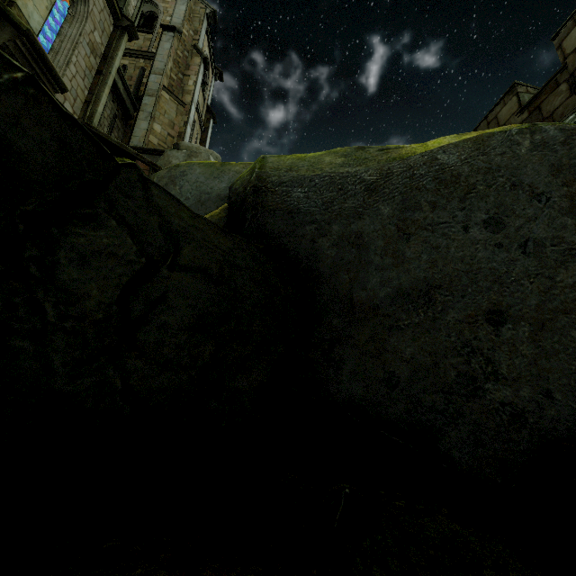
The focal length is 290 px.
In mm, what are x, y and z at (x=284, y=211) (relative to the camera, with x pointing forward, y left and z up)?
(3668, 40, 969)

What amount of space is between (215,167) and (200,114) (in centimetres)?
1848

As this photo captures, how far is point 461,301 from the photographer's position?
118 inches

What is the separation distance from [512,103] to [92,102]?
46.2ft

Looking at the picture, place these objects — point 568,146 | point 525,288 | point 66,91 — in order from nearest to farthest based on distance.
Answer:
point 525,288, point 568,146, point 66,91

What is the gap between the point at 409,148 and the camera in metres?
3.81

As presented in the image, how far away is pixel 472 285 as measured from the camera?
300cm

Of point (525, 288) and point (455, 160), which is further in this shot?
point (455, 160)

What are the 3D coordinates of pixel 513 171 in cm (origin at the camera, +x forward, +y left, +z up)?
(316, -247, 128)

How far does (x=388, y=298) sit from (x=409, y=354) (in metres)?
0.64

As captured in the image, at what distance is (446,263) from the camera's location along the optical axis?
124 inches

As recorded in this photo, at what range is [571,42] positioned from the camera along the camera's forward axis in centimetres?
525

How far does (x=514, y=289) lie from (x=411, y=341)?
3.62 ft

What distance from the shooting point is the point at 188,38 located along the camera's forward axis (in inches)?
738

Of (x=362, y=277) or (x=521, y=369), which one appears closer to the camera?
(x=521, y=369)

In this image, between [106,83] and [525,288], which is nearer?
[525,288]

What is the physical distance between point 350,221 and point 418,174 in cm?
98

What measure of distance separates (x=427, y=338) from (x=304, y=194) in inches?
87.7

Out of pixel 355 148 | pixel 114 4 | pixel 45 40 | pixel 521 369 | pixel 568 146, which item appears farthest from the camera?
pixel 114 4

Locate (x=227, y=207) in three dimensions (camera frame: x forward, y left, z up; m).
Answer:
(4.77, 1.01, 1.33)

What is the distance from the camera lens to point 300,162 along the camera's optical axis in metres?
4.00

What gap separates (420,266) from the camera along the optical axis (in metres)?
3.23

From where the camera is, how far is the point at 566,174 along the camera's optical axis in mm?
3002
